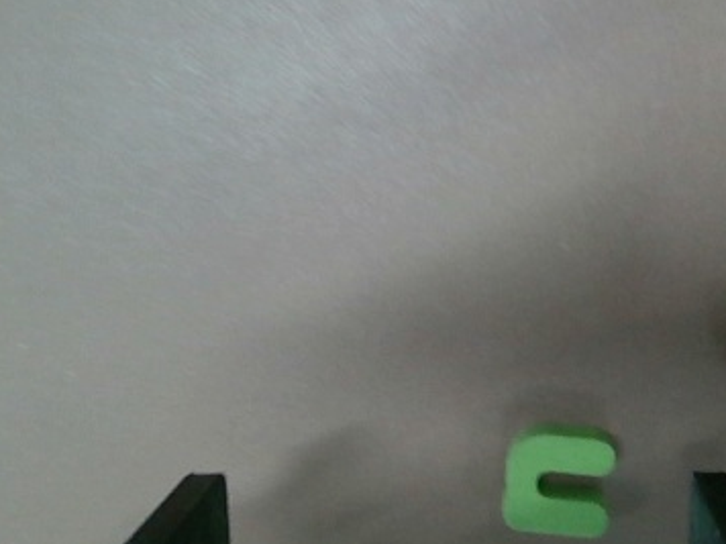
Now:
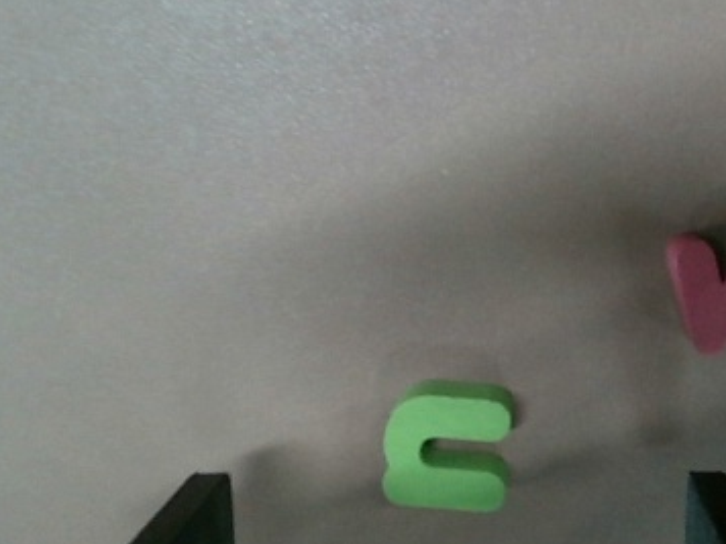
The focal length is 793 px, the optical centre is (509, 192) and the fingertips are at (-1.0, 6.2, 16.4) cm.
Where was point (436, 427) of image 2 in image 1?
[551, 462]
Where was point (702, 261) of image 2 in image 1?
out of view
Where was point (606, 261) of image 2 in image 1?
[694, 324]
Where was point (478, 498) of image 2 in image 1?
[585, 525]
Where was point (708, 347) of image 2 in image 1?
out of view
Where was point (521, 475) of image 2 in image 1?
[622, 507]
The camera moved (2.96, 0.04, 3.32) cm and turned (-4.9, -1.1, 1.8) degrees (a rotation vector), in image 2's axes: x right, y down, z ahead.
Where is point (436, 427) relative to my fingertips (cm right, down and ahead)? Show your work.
Same point in image 1: (551, 462)
Lens distortion: small
With the camera's turn undone = (551, 462) rotated by (4.9, 1.1, -1.8) degrees = (572, 387)
Shift in x = 572 − 436 = 136 px
Pixels from centre = 572 − 509 = 63 px
Depth = (focal length × move right − pixels from centre × move ahead) ÷ shift = (793 × 2.96 − 63 × 3.32) ÷ 136 = (2347.28 − 209.16) ÷ 136 = 2138.12 ÷ 136 = 15.7 cm
Right of the camera = (x − centre x) × depth ÷ focal length = (436 − 509) × 15.7 ÷ 793 = -1.4 cm
Down from the camera = (y − centre y) × depth ÷ focal length = (427 − 192) × 15.7 ÷ 793 = 4.7 cm
Offset = (right, down, depth) − fingertips = (-1.4, 4.7, 15.7) − (-1.0, 6.2, 16.4) = (-0.4, -1.5, -0.7) cm
Between the fingers? maybe
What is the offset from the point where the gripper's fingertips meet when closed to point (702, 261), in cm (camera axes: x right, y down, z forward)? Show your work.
Same point in image 1: out of view, so can't triangulate
Depth by eye ≈ 14.8 cm
Right of the camera = (x − centre x) × depth ÷ focal length = (702 − 509) × 14.8 ÷ 793 = 3.6 cm
Down from the camera = (y − centre y) × depth ÷ focal length = (261 − 192) × 14.8 ÷ 793 = 1.3 cm
Offset = (right, down, depth) − fingertips = (3.6, 1.3, 14.8) − (-1.0, 6.2, 16.4) = (4.6, -4.9, -1.6) cm
Between the fingers? no
